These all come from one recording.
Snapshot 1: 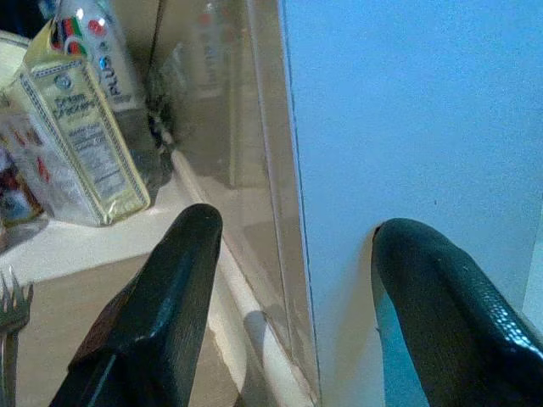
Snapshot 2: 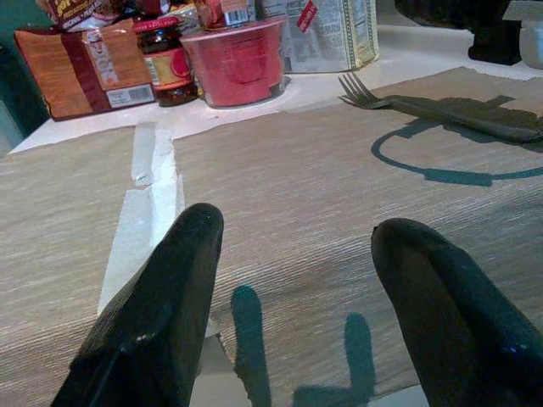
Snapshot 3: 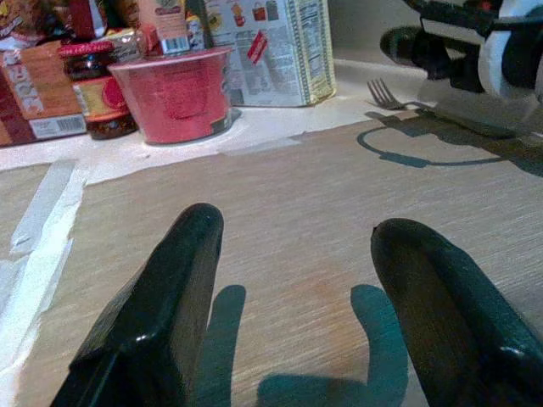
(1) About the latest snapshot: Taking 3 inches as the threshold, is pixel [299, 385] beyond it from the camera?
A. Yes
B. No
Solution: A
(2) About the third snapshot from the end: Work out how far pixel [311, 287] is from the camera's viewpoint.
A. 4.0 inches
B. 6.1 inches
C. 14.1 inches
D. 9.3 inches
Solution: A
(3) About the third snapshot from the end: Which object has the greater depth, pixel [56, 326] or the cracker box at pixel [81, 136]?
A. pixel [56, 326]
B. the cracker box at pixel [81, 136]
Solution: B
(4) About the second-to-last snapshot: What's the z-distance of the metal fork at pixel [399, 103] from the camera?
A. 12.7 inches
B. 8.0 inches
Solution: A
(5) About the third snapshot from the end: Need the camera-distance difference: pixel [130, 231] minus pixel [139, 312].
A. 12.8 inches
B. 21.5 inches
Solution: A
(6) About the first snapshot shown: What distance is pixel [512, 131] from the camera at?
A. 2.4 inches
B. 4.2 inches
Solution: B
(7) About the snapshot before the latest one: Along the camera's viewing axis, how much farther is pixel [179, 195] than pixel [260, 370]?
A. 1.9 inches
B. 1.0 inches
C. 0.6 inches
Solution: A
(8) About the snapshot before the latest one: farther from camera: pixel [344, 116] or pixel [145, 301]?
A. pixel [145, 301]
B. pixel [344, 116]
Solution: B
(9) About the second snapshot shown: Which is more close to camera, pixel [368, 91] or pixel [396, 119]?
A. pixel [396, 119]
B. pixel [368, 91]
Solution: A
